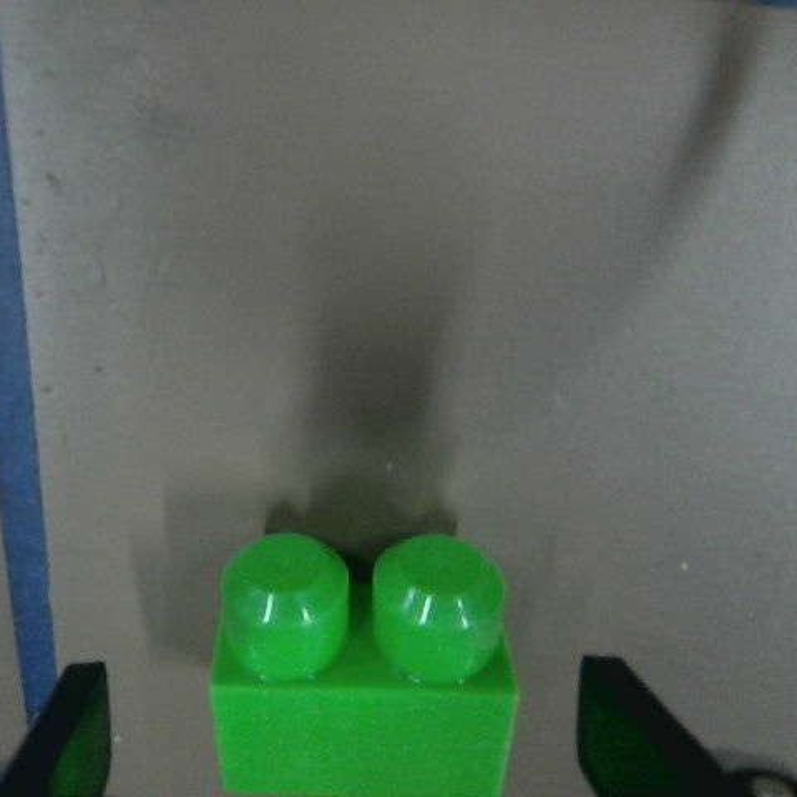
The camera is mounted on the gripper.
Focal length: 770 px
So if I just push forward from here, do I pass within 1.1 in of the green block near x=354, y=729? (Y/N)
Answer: Y
